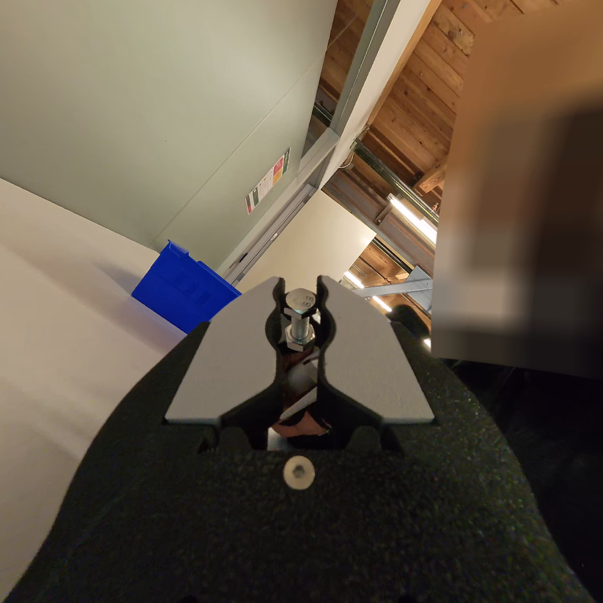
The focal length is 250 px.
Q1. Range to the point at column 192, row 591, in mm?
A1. ~37 millimeters.

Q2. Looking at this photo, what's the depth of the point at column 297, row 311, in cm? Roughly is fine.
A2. ~13 centimeters.

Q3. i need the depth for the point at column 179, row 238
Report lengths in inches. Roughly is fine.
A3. ~45 inches.

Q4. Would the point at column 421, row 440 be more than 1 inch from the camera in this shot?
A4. Yes.

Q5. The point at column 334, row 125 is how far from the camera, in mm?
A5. ~2149 millimeters.

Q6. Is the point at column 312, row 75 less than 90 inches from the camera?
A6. Yes.

